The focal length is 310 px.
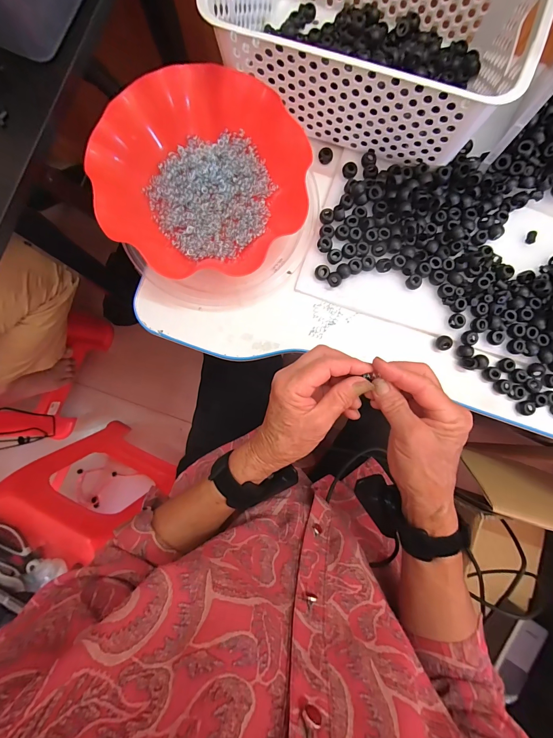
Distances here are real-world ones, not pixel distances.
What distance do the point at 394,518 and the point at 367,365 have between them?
162 millimetres

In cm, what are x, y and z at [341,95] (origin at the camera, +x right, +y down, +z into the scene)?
(6.6, -27.8, 31.6)

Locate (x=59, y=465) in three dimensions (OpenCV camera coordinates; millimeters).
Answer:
(-467, 207, 665)

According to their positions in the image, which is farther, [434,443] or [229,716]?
[434,443]

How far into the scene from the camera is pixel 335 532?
0.344 metres

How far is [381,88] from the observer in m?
0.295

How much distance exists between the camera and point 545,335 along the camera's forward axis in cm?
35.8

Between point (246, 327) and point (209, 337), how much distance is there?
46 mm

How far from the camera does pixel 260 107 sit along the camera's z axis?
338 millimetres

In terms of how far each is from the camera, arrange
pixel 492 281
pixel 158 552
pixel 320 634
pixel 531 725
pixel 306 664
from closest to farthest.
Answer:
pixel 306 664 < pixel 320 634 < pixel 158 552 < pixel 492 281 < pixel 531 725

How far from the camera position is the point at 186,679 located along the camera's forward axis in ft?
0.579

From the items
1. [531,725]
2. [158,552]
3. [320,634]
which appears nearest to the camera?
[320,634]

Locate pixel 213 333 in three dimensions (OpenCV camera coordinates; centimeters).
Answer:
(-7.8, -4.3, 37.8)

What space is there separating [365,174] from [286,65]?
0.137 meters

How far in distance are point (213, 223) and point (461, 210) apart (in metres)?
0.296

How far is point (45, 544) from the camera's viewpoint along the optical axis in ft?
1.733

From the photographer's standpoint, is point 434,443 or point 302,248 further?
point 302,248

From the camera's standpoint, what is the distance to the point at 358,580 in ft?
0.955

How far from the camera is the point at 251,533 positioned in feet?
1.040

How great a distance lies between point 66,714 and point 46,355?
74.8 centimetres

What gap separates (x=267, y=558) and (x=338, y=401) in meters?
0.168

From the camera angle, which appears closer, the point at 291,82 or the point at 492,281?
the point at 291,82

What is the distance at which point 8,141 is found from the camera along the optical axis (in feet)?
0.950
